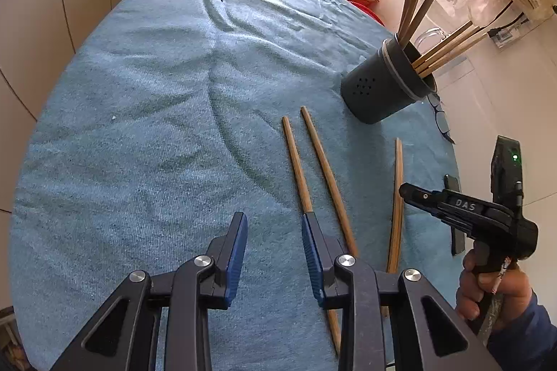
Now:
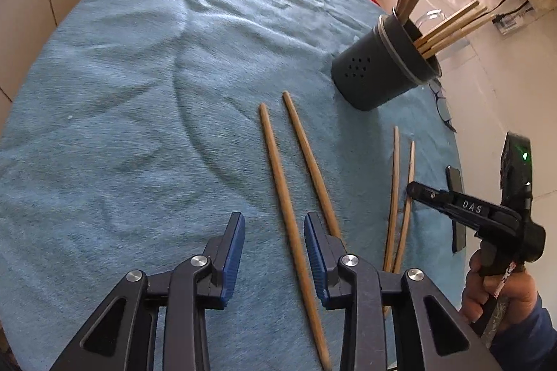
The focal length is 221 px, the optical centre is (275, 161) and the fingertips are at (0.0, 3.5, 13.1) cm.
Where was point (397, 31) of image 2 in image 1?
[398, 54]
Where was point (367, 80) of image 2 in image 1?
[372, 97]
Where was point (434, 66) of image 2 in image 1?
[430, 84]
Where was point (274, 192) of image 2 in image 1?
[296, 191]
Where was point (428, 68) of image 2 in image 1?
[425, 86]
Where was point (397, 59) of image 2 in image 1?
[397, 78]
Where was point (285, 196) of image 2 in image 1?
[305, 195]
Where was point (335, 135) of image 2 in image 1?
[345, 145]
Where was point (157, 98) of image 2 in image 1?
[195, 107]
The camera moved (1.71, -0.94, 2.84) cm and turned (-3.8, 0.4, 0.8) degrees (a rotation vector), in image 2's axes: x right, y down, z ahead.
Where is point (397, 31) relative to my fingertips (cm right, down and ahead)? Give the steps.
Same point in image 1: (398, 54)
Lens distortion: too large to triangulate
Depth by eye: about 14.3 cm
Right of the camera: about 10.4 cm
Down from the camera: about -11.1 cm
Offset = (right, down, depth) - fingertips = (10.4, -11.1, 14.3) - (0.0, 3.5, 13.1) = (10.4, -14.6, 1.2) cm
If I closed now, would that point be between the fingertips? no
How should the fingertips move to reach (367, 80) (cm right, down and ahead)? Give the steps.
Same point in image 1: (372, 97)
Lens distortion: too large to triangulate
Depth by eye: about 19.4 cm
Right of the camera: about 9.1 cm
Down from the camera: about -8.0 cm
Offset = (right, down, depth) - fingertips = (9.1, -8.0, 19.4) - (0.0, 3.5, 13.1) = (9.1, -11.5, 6.3) cm
If I closed now, would that point be between the fingertips? no
